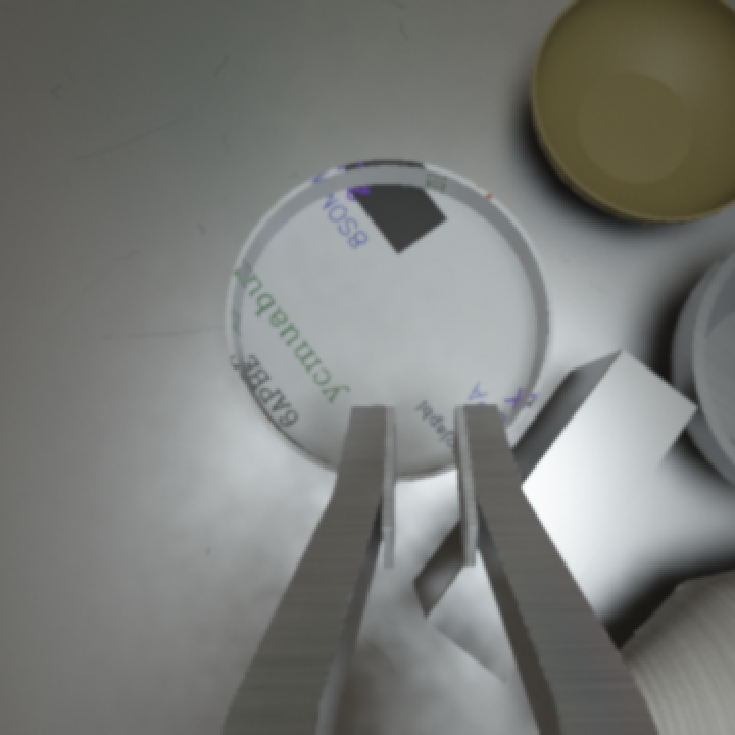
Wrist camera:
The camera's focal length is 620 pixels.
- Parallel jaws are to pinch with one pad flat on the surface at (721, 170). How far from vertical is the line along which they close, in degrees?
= 35
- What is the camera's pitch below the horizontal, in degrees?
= 82
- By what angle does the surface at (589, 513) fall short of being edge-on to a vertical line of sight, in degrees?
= 90
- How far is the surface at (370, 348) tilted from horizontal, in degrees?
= 0
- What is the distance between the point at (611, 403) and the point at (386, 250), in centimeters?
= 9
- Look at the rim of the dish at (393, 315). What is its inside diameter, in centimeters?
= 10
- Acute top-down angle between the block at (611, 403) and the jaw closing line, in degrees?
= 51
